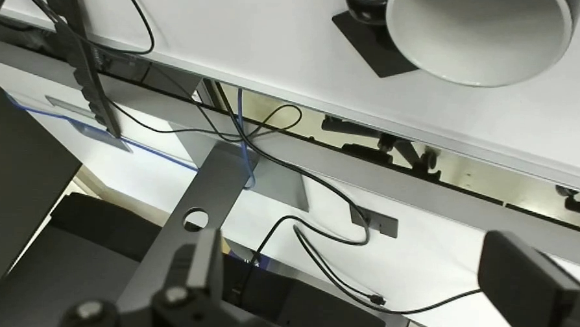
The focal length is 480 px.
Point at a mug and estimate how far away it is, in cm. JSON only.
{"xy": [481, 21], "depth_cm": 23.2}
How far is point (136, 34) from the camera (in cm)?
57.1
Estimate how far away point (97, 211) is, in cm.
86.3
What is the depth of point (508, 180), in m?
0.582
